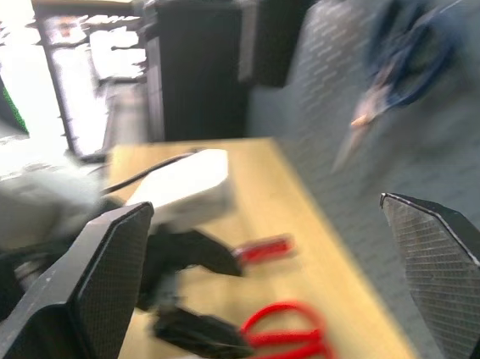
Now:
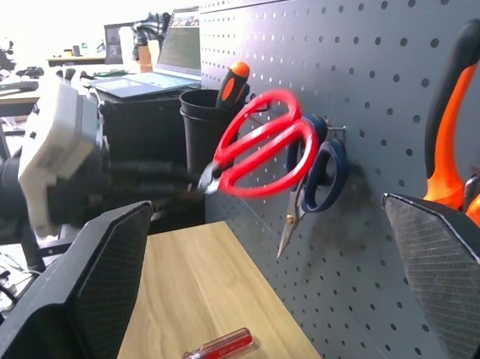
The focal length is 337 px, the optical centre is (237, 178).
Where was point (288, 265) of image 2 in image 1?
[344, 179]
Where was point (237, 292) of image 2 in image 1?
[282, 205]
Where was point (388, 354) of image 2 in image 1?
hidden
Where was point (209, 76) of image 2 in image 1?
out of view
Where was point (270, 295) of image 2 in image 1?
[317, 211]
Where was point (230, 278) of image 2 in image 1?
[276, 192]
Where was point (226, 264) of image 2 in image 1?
[272, 178]
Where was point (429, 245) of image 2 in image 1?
on the gripper
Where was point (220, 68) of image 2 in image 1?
out of view
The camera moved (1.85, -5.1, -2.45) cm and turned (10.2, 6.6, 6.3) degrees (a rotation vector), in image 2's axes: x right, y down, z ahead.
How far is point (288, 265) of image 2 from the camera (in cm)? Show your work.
Match in image 1: (344, 179)
Lens distortion: small
With the camera's turn undone = (344, 179) rotated by (-10.2, -6.6, -6.3) degrees = (306, 229)
Disparity in y = 229 − 265 = -36 px
Pixels from centre = 229 − 178 = 51 px
Depth = (focal length × move down − pixels from centre × move ahead) / disparity = (337 × (-5.1) − 51 × (-2.45)) / (-36) = (-1718.7 − (-124.95)) / (-36) = -1593.75 / (-36) = 44.3 cm
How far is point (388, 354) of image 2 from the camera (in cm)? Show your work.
Match in image 1: hidden, so can't triangulate
Depth ≈ 28.5 cm
